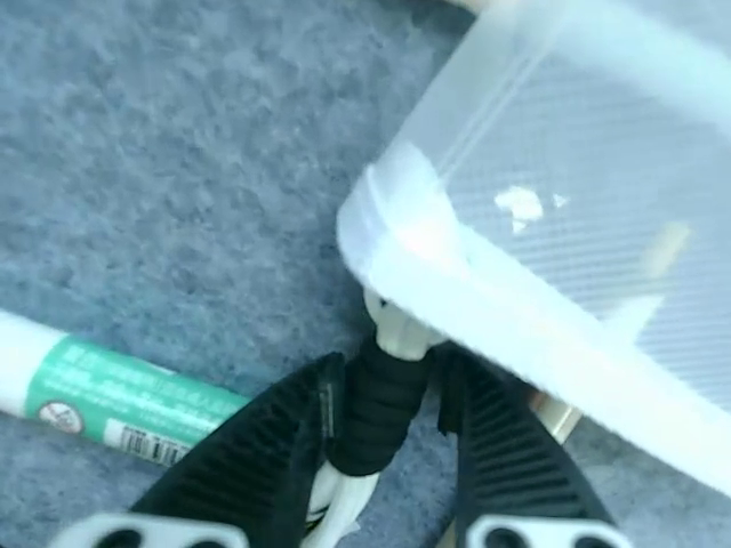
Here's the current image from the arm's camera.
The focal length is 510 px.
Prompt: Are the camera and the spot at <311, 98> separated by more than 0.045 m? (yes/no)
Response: Yes.

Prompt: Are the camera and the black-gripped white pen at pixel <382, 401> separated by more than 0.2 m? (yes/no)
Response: No.

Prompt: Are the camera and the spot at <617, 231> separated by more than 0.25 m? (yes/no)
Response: No.

